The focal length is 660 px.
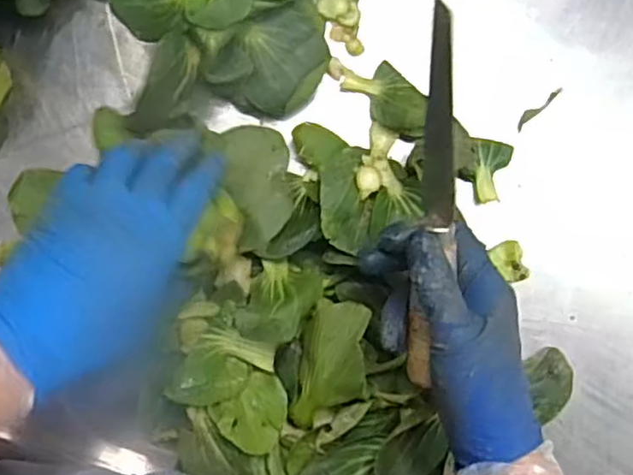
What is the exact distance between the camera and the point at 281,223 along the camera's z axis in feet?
1.383

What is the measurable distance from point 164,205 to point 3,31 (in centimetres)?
18.0

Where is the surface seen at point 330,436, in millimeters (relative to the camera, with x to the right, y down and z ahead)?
(10, 119, 408)

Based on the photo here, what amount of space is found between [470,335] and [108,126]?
9.68 inches

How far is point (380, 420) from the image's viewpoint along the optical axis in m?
0.423

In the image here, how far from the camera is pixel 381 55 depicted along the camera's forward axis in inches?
17.25

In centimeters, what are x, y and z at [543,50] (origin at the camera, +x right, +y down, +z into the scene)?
(15.9, -13.1, 44.3)

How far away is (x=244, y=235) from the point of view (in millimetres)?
414

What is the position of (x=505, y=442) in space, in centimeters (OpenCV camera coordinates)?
(9.4, 10.0, 32.7)

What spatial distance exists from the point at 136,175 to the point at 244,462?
18.1 centimetres

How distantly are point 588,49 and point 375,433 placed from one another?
29.8 centimetres

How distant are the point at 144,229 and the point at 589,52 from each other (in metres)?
0.320

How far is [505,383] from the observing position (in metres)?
0.330

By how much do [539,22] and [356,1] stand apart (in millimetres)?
129

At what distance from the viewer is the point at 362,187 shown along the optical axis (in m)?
0.411

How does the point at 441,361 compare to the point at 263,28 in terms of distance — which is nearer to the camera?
the point at 441,361

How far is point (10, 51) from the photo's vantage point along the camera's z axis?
1.431ft

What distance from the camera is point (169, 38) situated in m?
0.385

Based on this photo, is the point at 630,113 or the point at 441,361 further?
the point at 630,113

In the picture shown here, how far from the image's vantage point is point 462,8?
43.8 centimetres
